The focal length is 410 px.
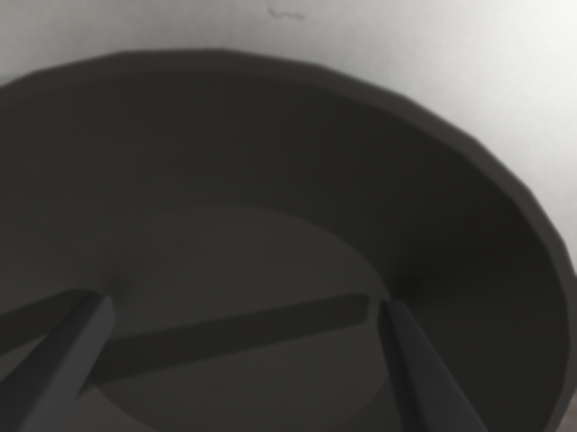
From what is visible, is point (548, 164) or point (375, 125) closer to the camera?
point (375, 125)

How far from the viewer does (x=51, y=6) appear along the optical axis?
7.7cm

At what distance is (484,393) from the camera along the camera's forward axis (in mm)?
105

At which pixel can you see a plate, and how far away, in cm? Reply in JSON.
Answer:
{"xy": [271, 246], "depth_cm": 9.8}

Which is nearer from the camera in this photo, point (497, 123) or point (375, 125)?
point (375, 125)

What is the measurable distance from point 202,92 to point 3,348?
89mm

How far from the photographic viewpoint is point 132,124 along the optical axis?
0.229 feet

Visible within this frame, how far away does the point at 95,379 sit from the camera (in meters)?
0.12

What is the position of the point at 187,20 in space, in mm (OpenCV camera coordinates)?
(-19, -38, 78)

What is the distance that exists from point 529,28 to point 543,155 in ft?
0.09

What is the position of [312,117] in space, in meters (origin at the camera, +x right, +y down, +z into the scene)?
(0.004, -0.016, 0.067)

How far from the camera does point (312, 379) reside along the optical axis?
0.12 meters

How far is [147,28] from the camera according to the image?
0.260ft

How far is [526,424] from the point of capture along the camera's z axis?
102mm

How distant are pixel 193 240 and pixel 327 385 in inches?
2.41

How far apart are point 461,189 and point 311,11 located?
4.4 centimetres

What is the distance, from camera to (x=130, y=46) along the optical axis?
8.1 centimetres
